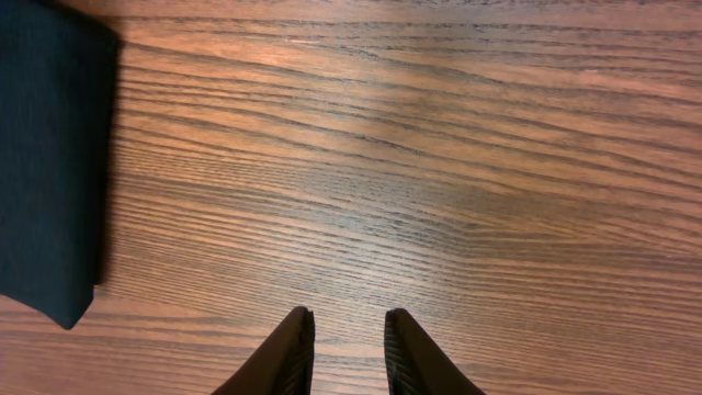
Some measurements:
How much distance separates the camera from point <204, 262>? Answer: ~20.7 cm
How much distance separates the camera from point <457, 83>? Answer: ~14.7 cm
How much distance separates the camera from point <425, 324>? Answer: ~20.0 cm
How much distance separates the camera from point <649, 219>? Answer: ~15.7 cm
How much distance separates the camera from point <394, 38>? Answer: ~14.4 cm
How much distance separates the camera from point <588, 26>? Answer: ~13.2 cm
